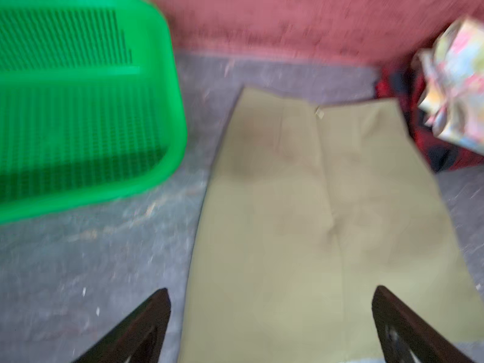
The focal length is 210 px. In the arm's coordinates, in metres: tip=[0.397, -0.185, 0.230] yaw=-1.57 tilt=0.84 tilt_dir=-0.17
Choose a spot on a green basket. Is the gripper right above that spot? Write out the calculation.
Green basket: at (83, 119)
Spot straight below the gripper: (240, 275)
Offset right in the image ≈ -0.246 m
Offset up in the image ≈ 0.208 m
Image right, in the arm's axes = (cos(yaw), sin(yaw)) = (cos(-1.57), sin(-1.57)) = (0.001, -1.000)
Image up, in the arm's axes = (-sin(yaw), cos(yaw)) = (1.000, 0.001)
Move = offset right × image right + offset up × image up = -0.246 × (0.001, -1.000) + 0.208 × (1.000, 0.001) = (0.208, 0.246) m
Goal = tip + move = (0.397, -0.185) + (0.208, 0.246) = (0.605, 0.061) m
Distance to move = √(0.208² + 0.246²) = 0.322 m
Lined up (within 0.02 m)? 0.322 ≥ 0.02, so no
